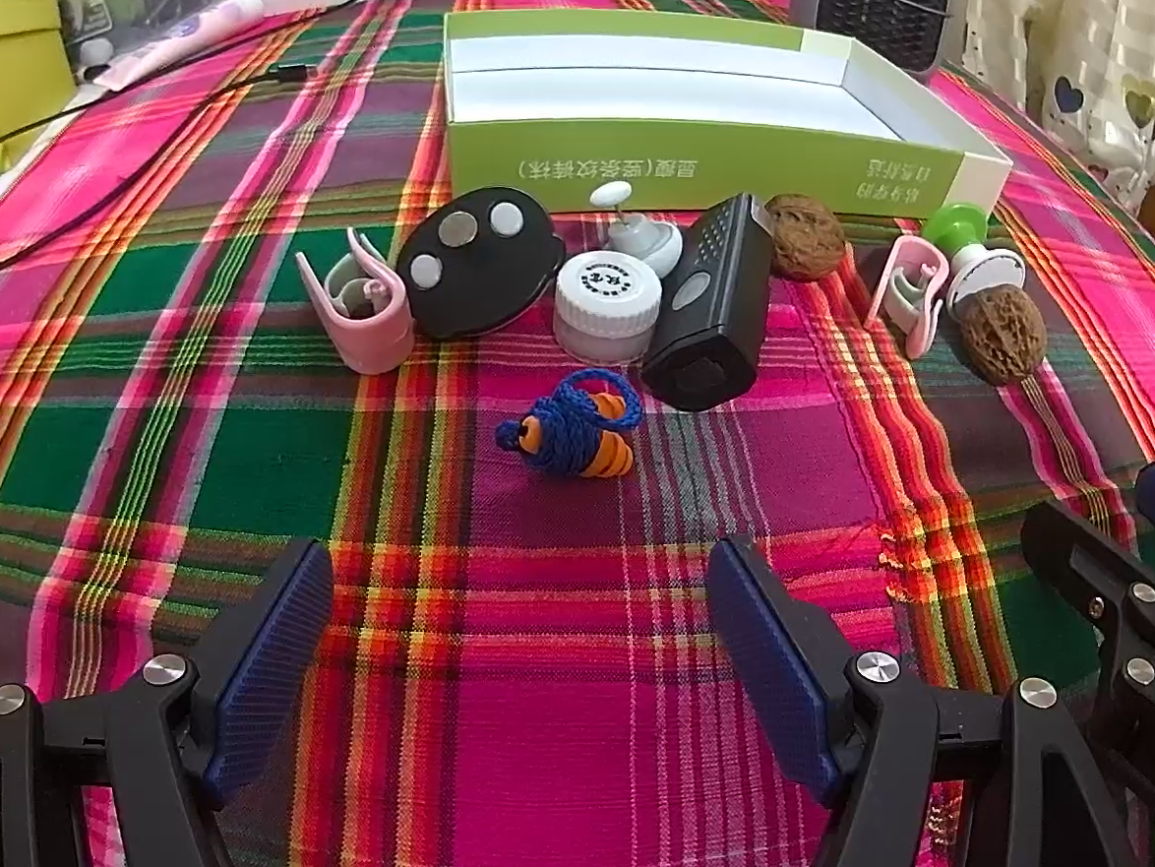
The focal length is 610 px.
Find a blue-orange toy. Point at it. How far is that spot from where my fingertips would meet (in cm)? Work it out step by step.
Where the fingertips would meet: pixel (520, 545), depth ≈ 13.1 cm
Blue-orange toy: pixel (573, 430), depth ≈ 12.3 cm
Ahead = object depth - fingertip depth = 12.3 - 13.1 = -0.8 cm
Right of the fingertips ≈ 1.1 cm
Down from the fingertips ≈ -2.6 cm
Total distance = √(ahead² + right² + down²) = √((-0.8)² + 1.1² + (-2.6)²) = 2.9 cm
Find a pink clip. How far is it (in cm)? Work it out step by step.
Position in the image: (360, 301)
Opposite edges: (322, 322), (402, 282)
Span in pixels = √((402 - 322)² + (322 - 282)²) = 89 px
Physical span ≈ 2.3 cm
Depth = focal length × physical span / span in pixels = 610 × 2.3 / 89 = 15.8 cm
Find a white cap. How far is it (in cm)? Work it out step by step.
Position in the image: (606, 292)
Opposite edges: (555, 298), (658, 314)
Span in pixels = √((658 - 555)² + (314 - 298)²) = 104 px
Physical span ≈ 2.6 cm
Depth = focal length × physical span / span in pixels = 610 × 2.6 / 104 = 15.2 cm
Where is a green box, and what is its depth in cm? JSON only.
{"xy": [884, 142], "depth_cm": 17.9}
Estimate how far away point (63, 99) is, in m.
0.337
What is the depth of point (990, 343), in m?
0.146
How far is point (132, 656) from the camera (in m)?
0.102
